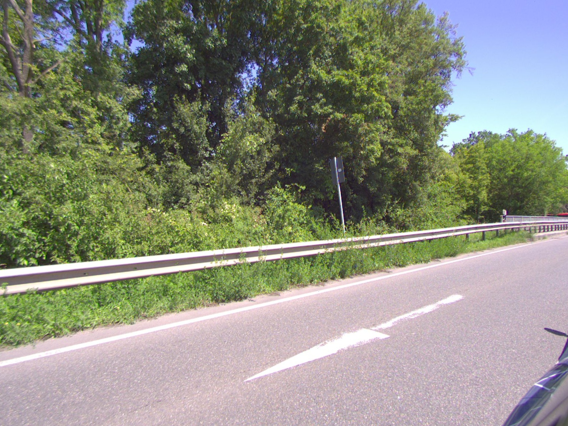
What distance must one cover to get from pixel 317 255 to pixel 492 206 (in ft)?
199

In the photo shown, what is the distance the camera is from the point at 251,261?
6500 mm

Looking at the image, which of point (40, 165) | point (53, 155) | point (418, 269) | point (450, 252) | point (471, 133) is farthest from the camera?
point (471, 133)

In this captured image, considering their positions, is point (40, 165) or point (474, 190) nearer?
point (40, 165)

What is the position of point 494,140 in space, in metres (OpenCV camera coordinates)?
(37.41, -12.43, 66.56)

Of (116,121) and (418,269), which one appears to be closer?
(418,269)

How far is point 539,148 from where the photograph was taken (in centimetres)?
5567

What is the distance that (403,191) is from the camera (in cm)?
1723

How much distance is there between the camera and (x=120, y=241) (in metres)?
7.30

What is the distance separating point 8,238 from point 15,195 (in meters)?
0.79

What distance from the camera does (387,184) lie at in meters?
15.8

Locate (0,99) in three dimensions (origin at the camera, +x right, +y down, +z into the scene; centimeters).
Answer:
(-453, -175, 537)

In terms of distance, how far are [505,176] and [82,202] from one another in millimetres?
64767

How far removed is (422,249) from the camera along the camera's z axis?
10962 mm

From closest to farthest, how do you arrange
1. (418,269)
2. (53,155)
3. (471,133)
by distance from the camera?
(53,155)
(418,269)
(471,133)

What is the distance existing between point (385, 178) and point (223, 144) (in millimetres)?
7280

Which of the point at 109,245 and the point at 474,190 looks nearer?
the point at 109,245

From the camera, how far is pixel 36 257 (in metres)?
5.86

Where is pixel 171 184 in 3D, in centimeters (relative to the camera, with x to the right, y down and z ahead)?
(-317, -76, 983)

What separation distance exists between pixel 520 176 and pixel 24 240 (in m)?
71.1

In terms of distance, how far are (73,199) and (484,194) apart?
194 ft

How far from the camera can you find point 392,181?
1831cm

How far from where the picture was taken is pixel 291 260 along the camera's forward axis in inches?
291
